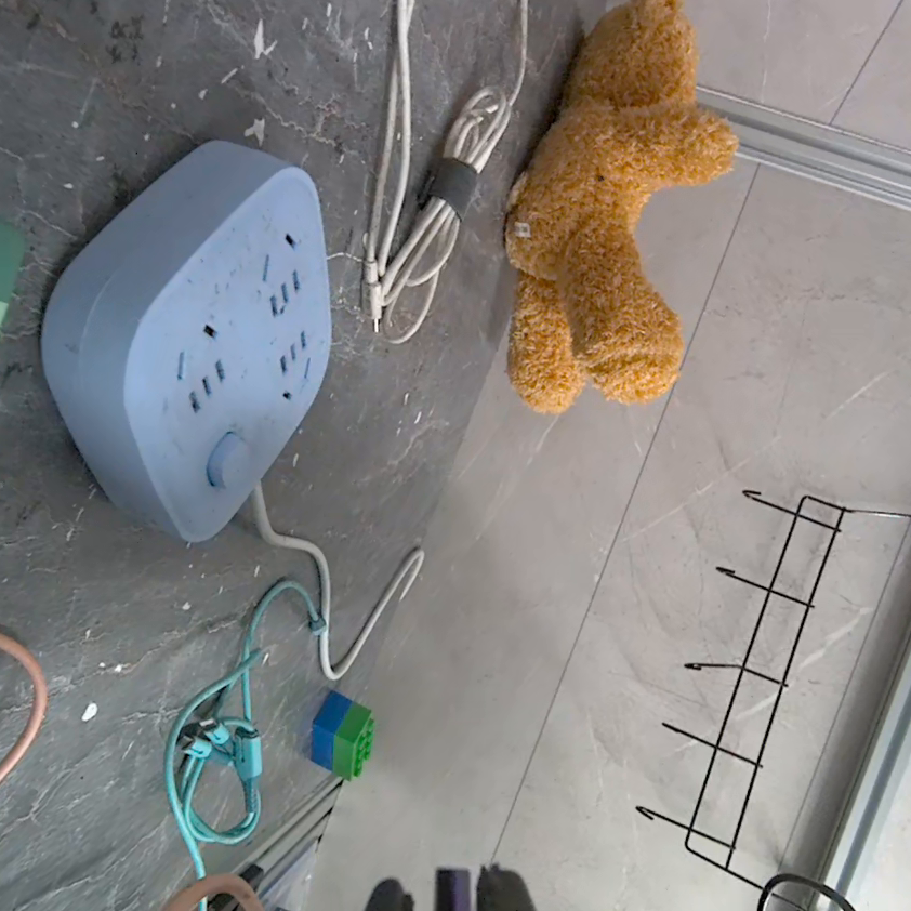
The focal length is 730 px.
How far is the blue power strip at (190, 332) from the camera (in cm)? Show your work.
True span ≈ 10.3 cm
Endpoints: (100, 485), (292, 163)
Span in the image = √((292 - 100)² + (485 - 163)²) = 375 px
Distance = focal length × true span / span in the image = 730 × 10.3 / 375 = 20.1 cm
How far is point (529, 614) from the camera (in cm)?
75.4
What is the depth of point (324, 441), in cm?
38.9
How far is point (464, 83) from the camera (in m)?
0.391
